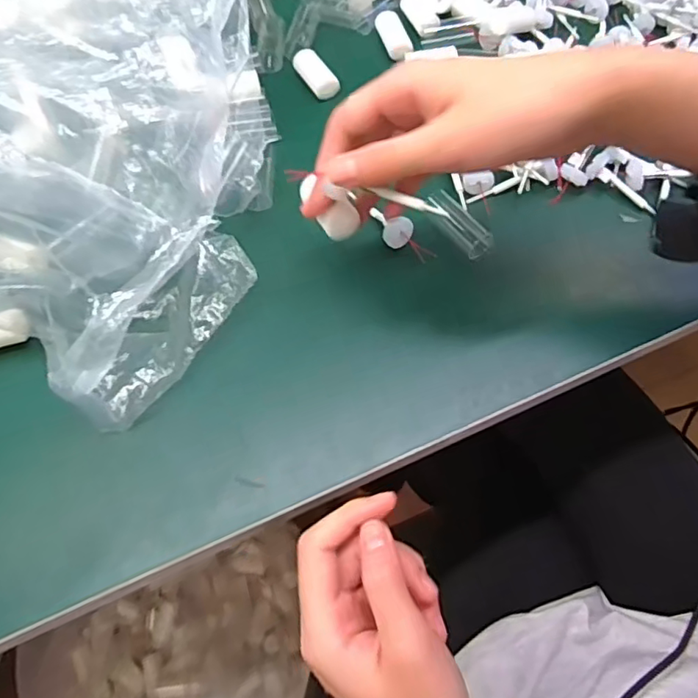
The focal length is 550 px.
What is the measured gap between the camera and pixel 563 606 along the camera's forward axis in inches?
17.81

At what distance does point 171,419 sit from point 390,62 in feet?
1.024

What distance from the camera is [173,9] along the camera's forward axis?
32.5cm

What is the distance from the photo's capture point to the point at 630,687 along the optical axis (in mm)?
401

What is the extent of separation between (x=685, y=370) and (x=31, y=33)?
1.242 m

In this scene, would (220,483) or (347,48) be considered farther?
(347,48)

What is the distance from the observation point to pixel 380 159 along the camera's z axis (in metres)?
0.235

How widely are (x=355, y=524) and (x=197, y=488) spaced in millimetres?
101

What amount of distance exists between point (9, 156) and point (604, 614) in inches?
20.71

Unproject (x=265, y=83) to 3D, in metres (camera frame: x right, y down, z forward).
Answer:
(-0.063, -0.213, 0.434)

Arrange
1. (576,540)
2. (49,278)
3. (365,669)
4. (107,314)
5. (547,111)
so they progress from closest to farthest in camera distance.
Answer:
(547,111) → (365,669) → (107,314) → (49,278) → (576,540)

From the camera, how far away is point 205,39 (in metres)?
0.327

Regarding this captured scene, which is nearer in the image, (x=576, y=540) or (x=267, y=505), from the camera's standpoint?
(x=267, y=505)

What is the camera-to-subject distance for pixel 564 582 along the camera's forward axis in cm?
47.6

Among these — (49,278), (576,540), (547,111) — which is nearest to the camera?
(547,111)

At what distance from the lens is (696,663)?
38.9 cm

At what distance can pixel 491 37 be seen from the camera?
41.3 centimetres

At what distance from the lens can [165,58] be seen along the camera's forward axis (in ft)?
1.043

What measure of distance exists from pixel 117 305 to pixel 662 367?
1195 millimetres

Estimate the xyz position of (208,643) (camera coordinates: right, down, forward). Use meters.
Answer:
(-0.146, 0.323, 0.701)

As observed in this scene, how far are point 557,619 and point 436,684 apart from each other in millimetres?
250

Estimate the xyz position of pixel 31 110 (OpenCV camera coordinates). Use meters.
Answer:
(-0.160, -0.127, 0.306)

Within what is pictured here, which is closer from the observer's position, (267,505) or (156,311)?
(267,505)
